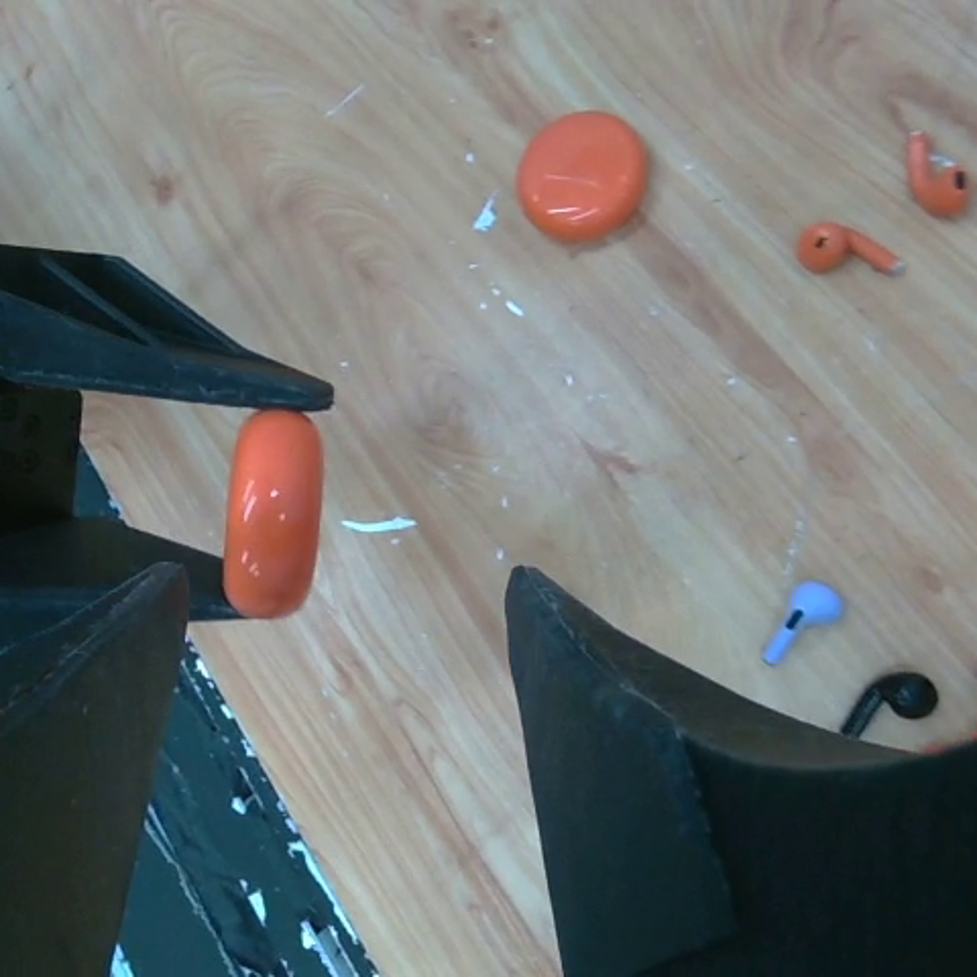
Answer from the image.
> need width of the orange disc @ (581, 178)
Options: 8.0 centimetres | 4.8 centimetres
4.8 centimetres
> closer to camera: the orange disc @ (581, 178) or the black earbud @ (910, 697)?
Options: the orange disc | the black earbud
the black earbud
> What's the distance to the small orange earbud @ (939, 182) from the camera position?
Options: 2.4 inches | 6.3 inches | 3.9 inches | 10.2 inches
10.2 inches
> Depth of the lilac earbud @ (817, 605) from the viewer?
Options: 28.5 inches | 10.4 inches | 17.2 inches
10.4 inches
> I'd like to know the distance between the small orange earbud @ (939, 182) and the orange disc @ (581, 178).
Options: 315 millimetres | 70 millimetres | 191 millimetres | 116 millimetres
116 millimetres
